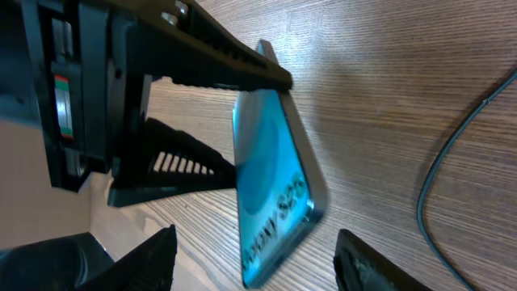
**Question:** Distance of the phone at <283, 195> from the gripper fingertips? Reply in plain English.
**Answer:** The distance separating the phone at <283, 195> from the fingertips is 0.8 inches.

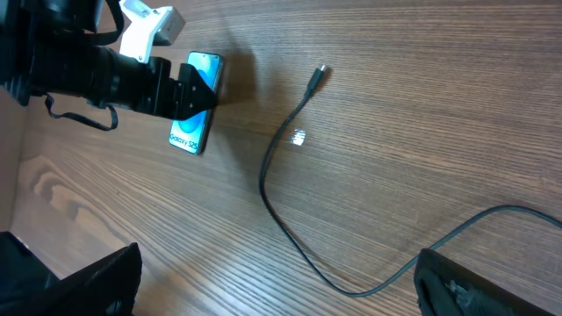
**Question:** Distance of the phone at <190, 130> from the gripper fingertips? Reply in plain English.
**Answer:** The distance separating the phone at <190, 130> from the fingertips is 13.9 inches.

